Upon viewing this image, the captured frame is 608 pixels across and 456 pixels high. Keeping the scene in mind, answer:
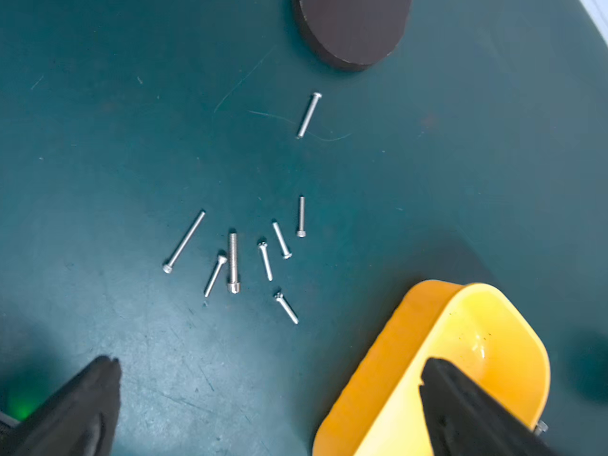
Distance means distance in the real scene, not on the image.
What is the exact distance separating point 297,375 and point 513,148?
347 millimetres

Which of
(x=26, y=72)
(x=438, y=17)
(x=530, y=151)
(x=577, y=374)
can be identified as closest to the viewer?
(x=26, y=72)

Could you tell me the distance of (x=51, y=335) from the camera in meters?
0.230

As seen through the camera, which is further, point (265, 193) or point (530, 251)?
point (530, 251)

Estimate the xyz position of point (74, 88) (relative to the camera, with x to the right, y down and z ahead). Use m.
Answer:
(-0.176, -0.100, 0.221)

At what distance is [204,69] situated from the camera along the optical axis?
0.841 ft

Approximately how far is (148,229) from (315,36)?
21.2 cm

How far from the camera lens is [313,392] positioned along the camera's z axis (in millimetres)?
320

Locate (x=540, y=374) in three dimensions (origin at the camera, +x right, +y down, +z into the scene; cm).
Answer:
(22.7, 13.1, 34.8)

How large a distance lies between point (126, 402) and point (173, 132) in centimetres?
20.8

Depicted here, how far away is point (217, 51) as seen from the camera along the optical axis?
25.9cm

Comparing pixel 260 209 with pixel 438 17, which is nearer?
pixel 260 209

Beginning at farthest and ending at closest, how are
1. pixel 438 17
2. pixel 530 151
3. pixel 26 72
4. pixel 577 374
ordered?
pixel 577 374 > pixel 530 151 > pixel 438 17 > pixel 26 72

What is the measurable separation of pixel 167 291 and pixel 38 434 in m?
0.203

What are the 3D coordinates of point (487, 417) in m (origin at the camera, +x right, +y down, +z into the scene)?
(0.040, 0.039, 0.079)

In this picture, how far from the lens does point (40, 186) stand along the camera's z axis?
21.8 cm

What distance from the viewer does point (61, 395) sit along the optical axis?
0.076 metres

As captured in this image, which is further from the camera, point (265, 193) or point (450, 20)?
point (450, 20)

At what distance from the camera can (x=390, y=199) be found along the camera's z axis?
0.339m

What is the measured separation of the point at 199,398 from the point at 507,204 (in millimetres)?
388

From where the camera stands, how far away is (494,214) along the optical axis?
0.396m

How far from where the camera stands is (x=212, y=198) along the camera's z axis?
26.8 cm

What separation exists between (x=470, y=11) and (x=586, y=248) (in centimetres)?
32.7
